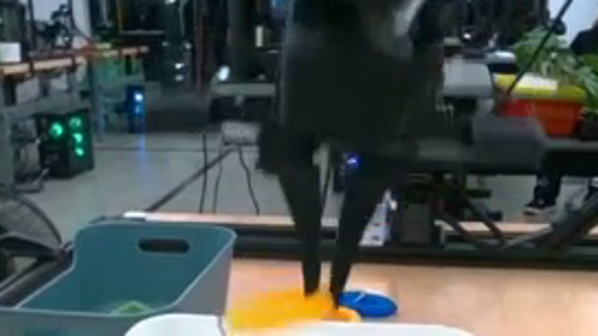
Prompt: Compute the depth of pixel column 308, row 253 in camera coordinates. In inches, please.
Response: Roughly 13.2 in.

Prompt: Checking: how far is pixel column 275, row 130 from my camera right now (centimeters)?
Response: Roughly 31.8 cm.

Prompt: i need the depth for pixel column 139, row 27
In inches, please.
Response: Roughly 199.1 in.

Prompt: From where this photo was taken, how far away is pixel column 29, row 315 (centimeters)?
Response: Roughly 42.3 cm.

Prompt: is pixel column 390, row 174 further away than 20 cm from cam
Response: Yes.

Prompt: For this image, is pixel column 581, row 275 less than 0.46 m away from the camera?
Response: No.

